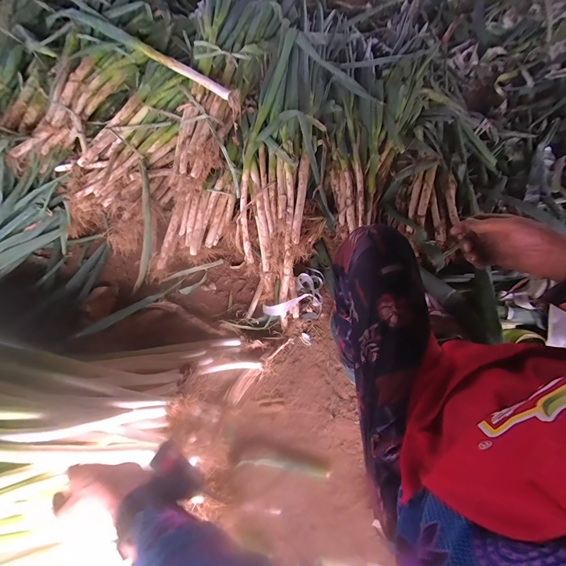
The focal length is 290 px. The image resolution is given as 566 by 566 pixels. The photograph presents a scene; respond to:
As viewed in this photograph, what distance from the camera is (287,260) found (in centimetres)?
87.0

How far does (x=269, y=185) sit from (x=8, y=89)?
1.00 meters

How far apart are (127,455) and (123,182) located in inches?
29.56

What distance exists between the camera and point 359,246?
1.525 feet

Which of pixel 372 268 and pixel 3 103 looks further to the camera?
pixel 3 103

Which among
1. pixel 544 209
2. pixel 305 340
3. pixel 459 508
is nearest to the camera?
pixel 459 508

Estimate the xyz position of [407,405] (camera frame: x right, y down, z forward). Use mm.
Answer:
(164, 162, 380)

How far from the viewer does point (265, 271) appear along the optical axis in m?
0.90

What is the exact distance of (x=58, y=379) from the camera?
65.4cm

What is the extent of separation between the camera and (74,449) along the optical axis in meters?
0.55

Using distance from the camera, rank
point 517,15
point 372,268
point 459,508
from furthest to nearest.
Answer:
point 517,15, point 372,268, point 459,508

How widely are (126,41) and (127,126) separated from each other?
12.04 inches

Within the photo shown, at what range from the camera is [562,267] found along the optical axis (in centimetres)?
39.7

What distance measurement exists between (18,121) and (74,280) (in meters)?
0.53

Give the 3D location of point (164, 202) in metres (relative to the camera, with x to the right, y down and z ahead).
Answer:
(-0.395, -0.268, 0.959)

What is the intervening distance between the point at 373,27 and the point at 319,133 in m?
1.08

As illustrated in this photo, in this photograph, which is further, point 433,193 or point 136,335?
point 433,193

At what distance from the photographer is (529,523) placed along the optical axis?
172 mm

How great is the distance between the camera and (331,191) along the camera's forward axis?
3.297 feet

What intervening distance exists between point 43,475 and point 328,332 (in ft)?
2.30

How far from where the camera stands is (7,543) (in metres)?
0.55

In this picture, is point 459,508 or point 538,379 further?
point 538,379

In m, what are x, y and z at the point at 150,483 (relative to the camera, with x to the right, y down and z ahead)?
(-0.147, 0.223, 0.320)
